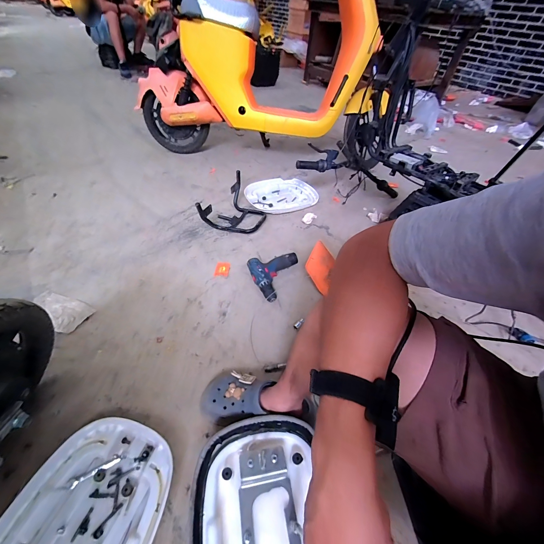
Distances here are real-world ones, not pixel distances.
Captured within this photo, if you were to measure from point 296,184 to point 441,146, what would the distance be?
1472 mm

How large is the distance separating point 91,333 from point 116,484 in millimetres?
400

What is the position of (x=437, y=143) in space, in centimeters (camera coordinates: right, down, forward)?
(132.6, -102.5, 207.3)

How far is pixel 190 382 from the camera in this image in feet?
2.253

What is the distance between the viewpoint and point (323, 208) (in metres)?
1.267

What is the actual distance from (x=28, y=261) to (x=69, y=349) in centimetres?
44.6

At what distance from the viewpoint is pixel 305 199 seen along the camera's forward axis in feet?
4.221

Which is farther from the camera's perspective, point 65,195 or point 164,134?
point 164,134

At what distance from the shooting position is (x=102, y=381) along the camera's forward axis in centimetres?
66.9

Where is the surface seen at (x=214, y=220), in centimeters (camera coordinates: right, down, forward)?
(-25.4, -22.8, 115.1)

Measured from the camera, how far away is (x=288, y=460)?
0.532 metres

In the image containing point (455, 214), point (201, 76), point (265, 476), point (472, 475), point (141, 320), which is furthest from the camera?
point (201, 76)

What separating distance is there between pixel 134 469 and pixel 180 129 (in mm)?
1570

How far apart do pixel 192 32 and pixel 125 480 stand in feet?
5.201

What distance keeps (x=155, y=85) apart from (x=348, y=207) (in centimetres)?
116.1

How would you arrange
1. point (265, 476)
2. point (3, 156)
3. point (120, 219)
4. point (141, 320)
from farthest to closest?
point (3, 156)
point (120, 219)
point (141, 320)
point (265, 476)

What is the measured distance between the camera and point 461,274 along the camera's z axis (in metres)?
0.220

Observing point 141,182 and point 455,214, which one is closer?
point 455,214

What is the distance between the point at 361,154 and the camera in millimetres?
1587

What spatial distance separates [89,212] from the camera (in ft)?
3.690

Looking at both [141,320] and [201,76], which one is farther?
[201,76]

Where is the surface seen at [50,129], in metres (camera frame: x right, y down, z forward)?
(-1.459, -0.942, 1.708)

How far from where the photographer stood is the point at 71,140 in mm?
1576
